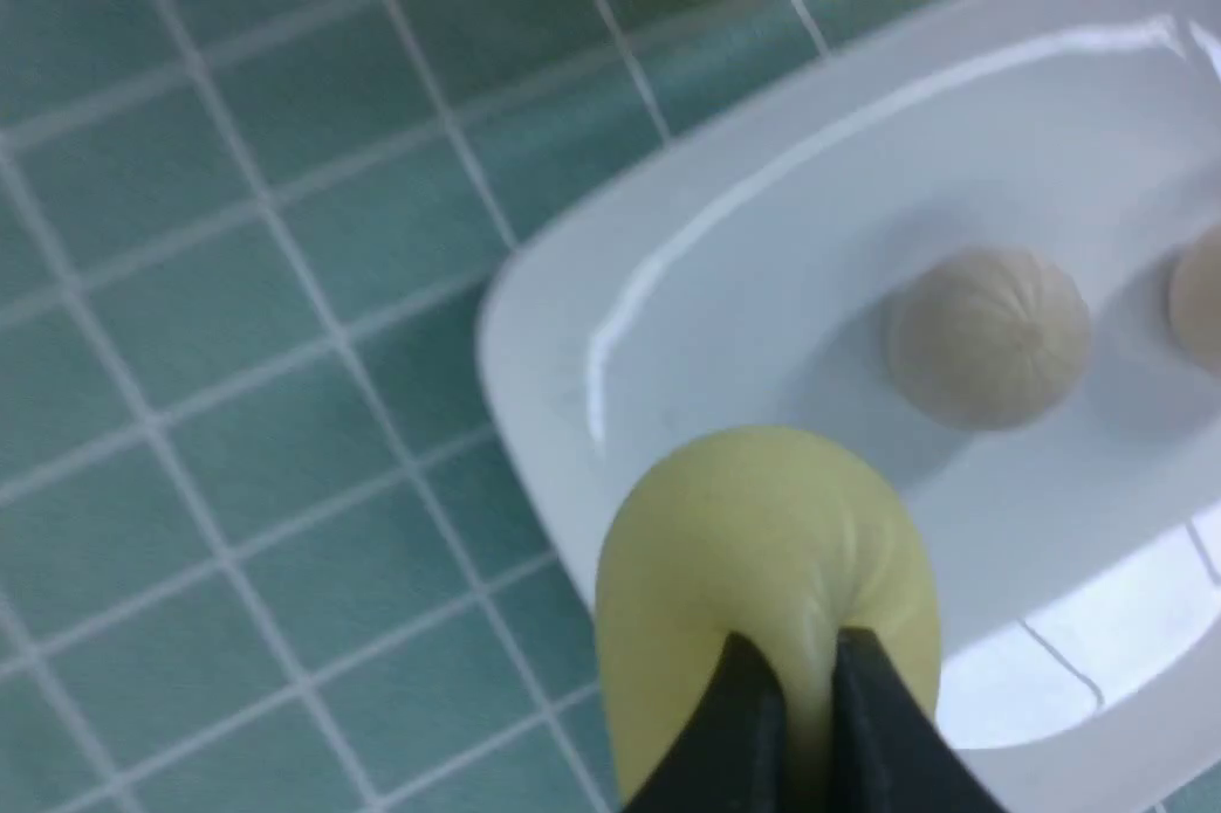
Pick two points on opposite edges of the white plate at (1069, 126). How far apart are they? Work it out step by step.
Actual span ≈ 23.0 cm
Opposite edges: (810, 70), (1165, 793)
Span in the image = √((1165 - 810)² + (793 - 70)²) = 805 px
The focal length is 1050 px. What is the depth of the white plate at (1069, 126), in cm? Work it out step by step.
Distance = focal length × actual span / span in the image = 1050 × 23.0 / 805 = 30.0 cm
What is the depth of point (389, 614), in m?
0.27
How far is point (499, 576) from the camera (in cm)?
27.9
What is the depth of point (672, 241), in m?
0.27
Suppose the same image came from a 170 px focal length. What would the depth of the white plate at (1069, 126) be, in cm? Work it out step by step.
Distance = focal length × actual span / span in the image = 170 × 23.0 / 805 = 4.9 cm
